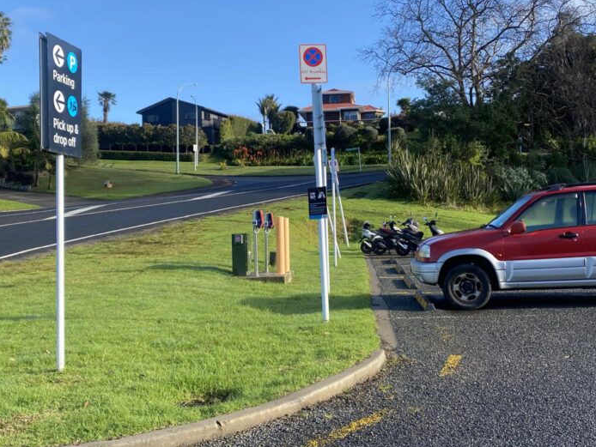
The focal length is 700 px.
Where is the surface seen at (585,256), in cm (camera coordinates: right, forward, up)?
(401, 956, -47)

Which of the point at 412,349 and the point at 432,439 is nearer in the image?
the point at 432,439

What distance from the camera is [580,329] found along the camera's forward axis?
327 inches

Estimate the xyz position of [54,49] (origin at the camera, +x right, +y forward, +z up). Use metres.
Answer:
(-2.18, 6.30, 1.57)

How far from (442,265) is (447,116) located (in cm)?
2440

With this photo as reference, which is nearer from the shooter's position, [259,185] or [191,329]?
[191,329]

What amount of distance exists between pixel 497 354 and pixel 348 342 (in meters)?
1.58

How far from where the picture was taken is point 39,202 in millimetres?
38506

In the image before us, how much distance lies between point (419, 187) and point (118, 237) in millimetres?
13987

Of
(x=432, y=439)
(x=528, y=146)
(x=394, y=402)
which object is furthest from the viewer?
(x=528, y=146)

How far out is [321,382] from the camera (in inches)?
234

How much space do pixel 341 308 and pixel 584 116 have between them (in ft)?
91.0

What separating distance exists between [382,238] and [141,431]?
43.1ft

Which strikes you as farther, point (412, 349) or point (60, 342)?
point (412, 349)

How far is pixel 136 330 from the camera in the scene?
7921 mm

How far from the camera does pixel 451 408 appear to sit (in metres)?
5.55

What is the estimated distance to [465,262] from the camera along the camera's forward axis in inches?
389

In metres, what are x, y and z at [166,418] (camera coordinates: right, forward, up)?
(-0.94, 5.09, -1.40)

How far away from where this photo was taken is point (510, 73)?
33379 mm

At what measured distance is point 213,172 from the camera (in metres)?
64.7

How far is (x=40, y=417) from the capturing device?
5.18 metres

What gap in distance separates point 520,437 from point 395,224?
557 inches

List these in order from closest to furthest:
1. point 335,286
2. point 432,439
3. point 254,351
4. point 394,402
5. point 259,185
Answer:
point 432,439
point 394,402
point 254,351
point 335,286
point 259,185
